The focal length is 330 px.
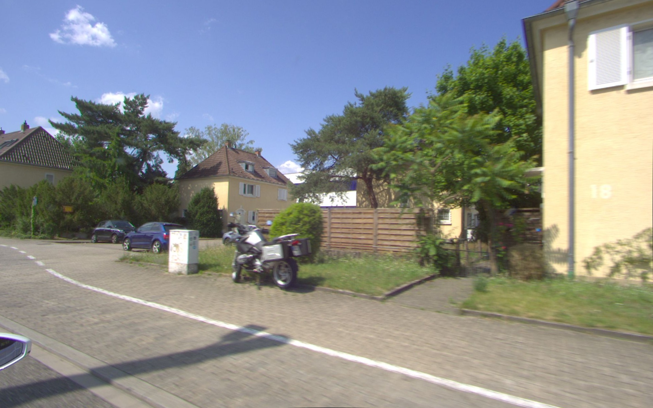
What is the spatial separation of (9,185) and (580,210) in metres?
40.6

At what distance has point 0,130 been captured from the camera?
37425 mm

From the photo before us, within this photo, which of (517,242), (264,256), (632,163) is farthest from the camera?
(517,242)

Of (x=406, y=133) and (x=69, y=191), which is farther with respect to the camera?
(x=69, y=191)

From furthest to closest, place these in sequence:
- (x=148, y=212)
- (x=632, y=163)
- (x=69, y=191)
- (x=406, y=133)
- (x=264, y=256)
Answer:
(x=148, y=212)
(x=69, y=191)
(x=406, y=133)
(x=632, y=163)
(x=264, y=256)

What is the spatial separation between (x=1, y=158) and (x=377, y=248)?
116ft

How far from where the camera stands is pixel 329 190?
71.8 feet

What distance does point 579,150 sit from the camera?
25.9 feet

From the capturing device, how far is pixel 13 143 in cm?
3141

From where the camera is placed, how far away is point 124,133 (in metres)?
35.2

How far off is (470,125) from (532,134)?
30.1 feet

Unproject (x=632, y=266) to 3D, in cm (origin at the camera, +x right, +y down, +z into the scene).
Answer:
(665, 117, 727)

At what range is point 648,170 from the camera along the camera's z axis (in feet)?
23.7

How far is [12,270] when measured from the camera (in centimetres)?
900

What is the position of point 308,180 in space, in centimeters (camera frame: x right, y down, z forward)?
(-130, -206, 2367)

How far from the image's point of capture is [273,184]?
136 ft

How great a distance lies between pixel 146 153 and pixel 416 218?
3600cm

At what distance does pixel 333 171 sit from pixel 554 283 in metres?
17.2

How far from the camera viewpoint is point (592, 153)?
25.4 feet

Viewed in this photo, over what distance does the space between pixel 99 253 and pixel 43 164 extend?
2587 centimetres

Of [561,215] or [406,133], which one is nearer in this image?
[561,215]

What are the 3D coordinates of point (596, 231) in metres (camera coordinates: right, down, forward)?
(6.17, 0.46, 7.64)

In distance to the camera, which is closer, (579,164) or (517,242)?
(579,164)
